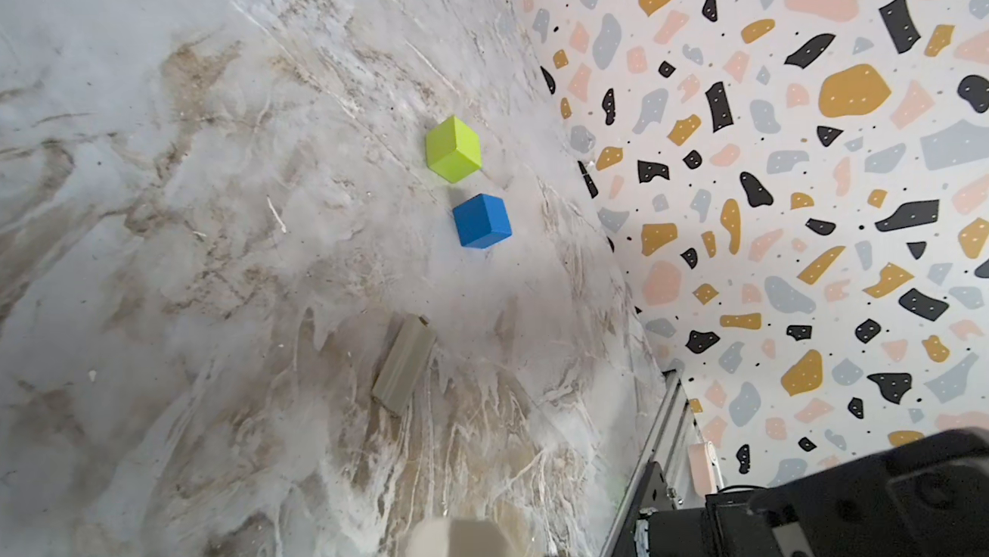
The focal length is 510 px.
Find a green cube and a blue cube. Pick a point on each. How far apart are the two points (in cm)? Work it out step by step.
Green cube: pixel (452, 144), depth: about 37.3 cm
Blue cube: pixel (482, 224), depth: about 37.9 cm
Difference in the image plane: about 5.8 cm
Depth difference = 37.9 - 37.3 = 0.6 cm
Distance = sqrt(difference in the image plane^2 + depth difference^2) = sqrt(5.8^2 + 0.6^2) = 5.8 cm
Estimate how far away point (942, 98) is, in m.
0.550
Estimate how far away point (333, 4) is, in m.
0.351
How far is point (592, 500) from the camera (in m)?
0.433
